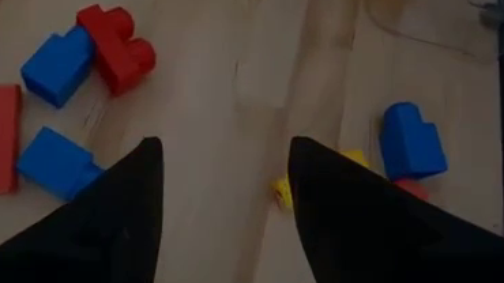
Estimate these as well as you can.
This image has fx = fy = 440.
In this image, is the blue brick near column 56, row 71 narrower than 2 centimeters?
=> no
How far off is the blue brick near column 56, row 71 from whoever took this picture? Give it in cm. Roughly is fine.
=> about 31 centimeters
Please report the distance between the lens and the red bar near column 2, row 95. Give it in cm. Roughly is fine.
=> about 31 centimeters
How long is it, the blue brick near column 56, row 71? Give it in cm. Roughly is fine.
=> about 6 centimeters
